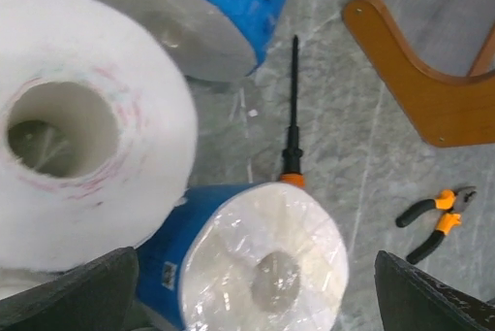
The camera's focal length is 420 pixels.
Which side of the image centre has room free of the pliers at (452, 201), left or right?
left
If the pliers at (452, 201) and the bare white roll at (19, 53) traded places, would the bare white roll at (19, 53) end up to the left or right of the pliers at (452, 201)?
right
